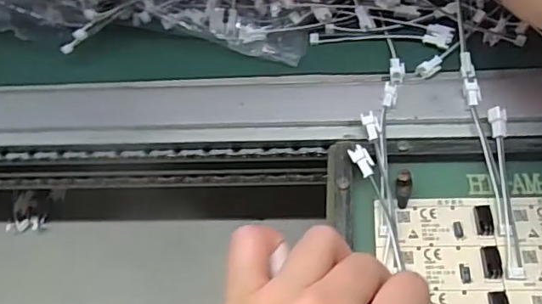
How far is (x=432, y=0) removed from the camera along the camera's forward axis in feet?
1.169

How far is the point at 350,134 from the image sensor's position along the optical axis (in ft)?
1.028

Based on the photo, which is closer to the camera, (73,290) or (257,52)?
(257,52)

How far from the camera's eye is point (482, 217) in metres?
0.273

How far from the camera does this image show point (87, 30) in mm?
371

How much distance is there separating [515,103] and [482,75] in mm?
33

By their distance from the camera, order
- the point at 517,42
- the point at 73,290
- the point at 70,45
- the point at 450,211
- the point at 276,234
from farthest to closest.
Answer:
the point at 73,290 → the point at 70,45 → the point at 517,42 → the point at 450,211 → the point at 276,234

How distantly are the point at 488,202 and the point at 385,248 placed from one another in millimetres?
65

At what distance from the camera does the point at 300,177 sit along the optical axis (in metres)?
0.350

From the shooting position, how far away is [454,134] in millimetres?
308

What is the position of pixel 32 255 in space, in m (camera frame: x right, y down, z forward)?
(-0.185, 0.080, 0.430)

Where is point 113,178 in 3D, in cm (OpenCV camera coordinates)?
(-10.8, 1.8, 37.1)

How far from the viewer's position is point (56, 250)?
42.9 cm

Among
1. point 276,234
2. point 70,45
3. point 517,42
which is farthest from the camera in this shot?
point 70,45

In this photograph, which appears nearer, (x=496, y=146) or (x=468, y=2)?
(x=496, y=146)

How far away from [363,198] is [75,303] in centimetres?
23.9

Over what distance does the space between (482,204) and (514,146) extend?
4.3 centimetres

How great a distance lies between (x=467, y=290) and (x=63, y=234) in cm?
32.0

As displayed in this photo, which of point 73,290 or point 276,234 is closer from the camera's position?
point 276,234

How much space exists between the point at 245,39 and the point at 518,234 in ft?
0.699

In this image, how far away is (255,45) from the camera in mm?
352

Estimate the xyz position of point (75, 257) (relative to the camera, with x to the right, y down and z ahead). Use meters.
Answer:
(-0.151, 0.082, 0.423)

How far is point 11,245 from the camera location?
0.436m
